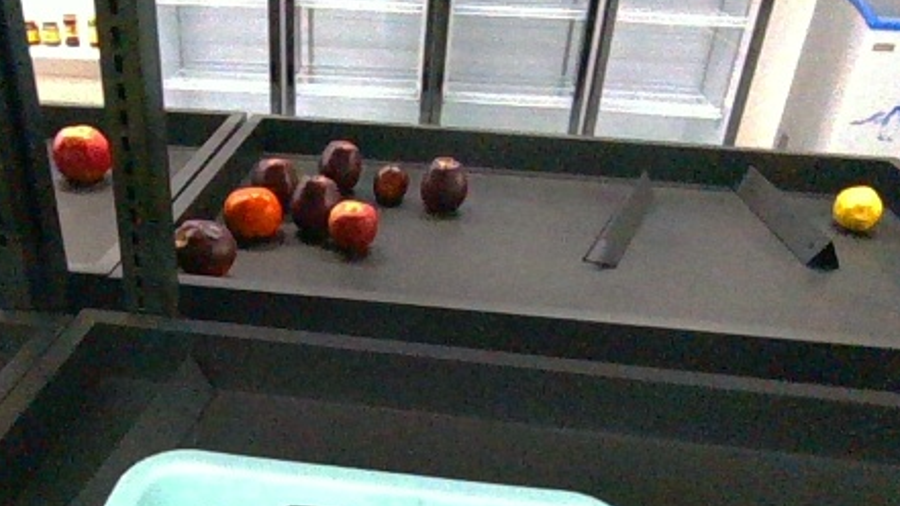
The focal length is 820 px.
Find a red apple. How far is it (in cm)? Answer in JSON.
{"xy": [352, 225], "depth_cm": 128.1}
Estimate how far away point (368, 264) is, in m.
1.247
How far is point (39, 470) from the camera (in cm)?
76.6
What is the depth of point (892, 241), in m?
1.370
